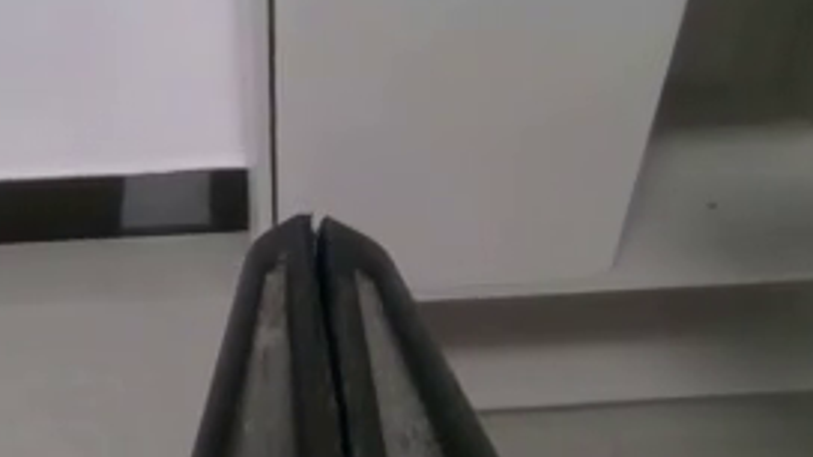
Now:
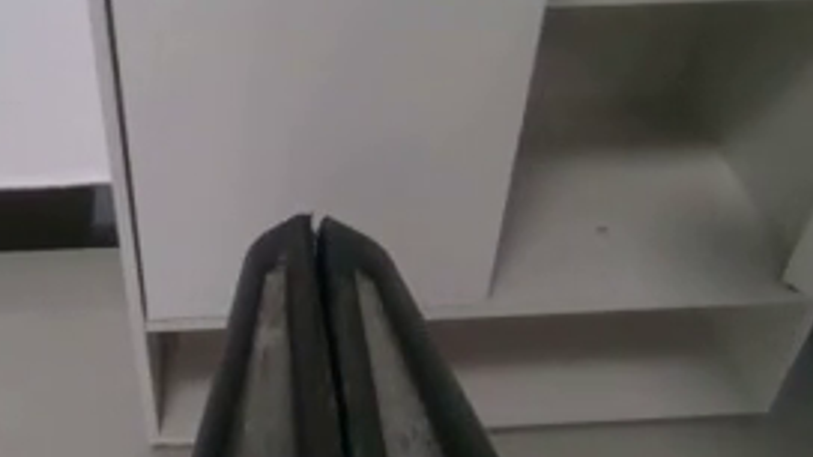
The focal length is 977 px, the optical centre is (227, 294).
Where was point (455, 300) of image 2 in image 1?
[579, 273]
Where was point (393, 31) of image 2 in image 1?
[543, 7]
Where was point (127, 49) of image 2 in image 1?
[285, 28]
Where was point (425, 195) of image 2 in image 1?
[560, 170]
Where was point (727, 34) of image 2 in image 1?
out of view
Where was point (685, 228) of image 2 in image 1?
[796, 204]
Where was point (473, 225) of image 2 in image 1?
[603, 200]
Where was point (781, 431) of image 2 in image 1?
out of view
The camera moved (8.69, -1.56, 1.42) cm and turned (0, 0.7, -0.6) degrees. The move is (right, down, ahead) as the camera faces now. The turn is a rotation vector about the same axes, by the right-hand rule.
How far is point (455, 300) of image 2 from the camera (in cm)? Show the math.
In image 1: (579, 273)
Lens distortion: small
Without the rotation = (579, 273) rotated by (0, -0.7, 0.6) degrees = (566, 277)
Parallax in x = 566 − 455 = 111 px
Pixels from centre = 566 − 227 = 339 px
Depth = (focal length × move right − pixels from centre × move ahead) ÷ parallax = (977 × 8.69 − 339 × 1.42) ÷ 111 = (8490.13 − 481.38) ÷ 111 = 8008.75 ÷ 111 = 72.2 cm
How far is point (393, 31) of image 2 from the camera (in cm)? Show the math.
In image 1: (543, 7)
Lens distortion: small
Without the rotation = (543, 7) rotated by (0, -0.7, 0.6) degrees = (533, 11)
Parallax in x = 533 − 393 = 140 px
Pixels from centre = 533 − 227 = 306 px
Depth = (focal length × move right − pixels from centre × move ahead) ÷ parallax = (977 × 8.69 − 306 × 1.42) ÷ 140 = (8490.13 − 434.52) ÷ 140 = 8055.61 ÷ 140 = 57.5 cm
